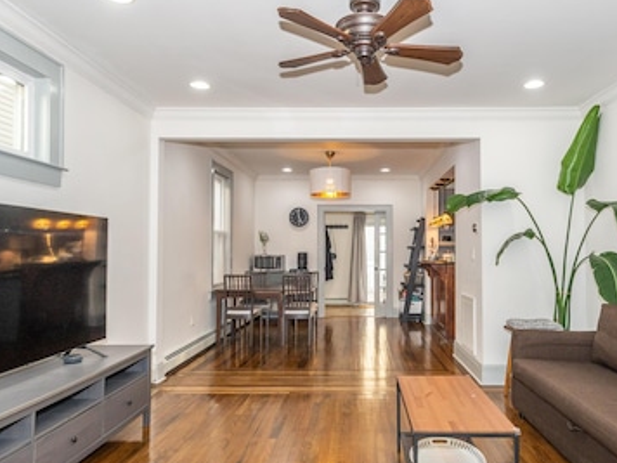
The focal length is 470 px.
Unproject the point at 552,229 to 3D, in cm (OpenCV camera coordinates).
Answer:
(236, -1, 428)

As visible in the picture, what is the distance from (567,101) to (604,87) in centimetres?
37

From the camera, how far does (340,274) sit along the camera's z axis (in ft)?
35.7

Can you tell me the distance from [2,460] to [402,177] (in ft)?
25.9

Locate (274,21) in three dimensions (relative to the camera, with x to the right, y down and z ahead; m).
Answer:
(-0.18, -1.24, 2.98)

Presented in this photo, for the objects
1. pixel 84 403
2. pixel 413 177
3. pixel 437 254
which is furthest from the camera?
pixel 413 177

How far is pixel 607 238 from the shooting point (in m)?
3.85

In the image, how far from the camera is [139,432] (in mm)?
3280

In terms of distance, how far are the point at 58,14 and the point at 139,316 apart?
2428 millimetres

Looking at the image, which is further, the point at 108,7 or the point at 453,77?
the point at 453,77

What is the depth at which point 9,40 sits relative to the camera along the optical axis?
3025 mm

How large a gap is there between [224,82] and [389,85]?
132cm

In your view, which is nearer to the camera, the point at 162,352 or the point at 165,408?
the point at 165,408

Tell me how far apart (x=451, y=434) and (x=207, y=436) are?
74.6 inches

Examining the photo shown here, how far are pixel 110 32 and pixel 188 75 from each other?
2.36 feet

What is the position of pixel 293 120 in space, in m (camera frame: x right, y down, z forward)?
(-0.11, -1.01, 4.52)

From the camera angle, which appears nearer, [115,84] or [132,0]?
[132,0]

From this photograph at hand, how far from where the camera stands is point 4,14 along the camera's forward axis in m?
2.97

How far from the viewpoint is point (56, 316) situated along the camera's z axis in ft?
9.16

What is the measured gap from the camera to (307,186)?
9.10 m

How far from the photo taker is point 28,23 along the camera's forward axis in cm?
312

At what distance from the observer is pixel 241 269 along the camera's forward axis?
26.6ft

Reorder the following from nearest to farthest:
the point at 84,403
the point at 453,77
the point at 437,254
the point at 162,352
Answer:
the point at 84,403 → the point at 453,77 → the point at 162,352 → the point at 437,254
